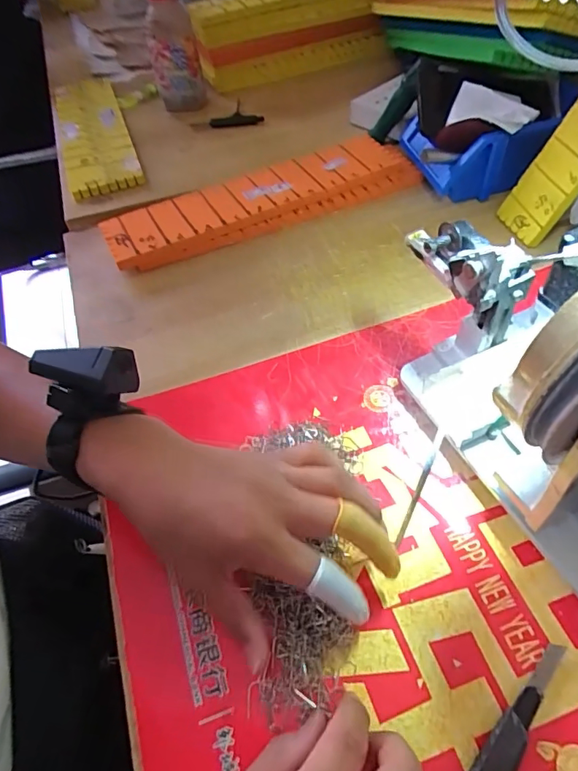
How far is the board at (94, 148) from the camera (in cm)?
72.3
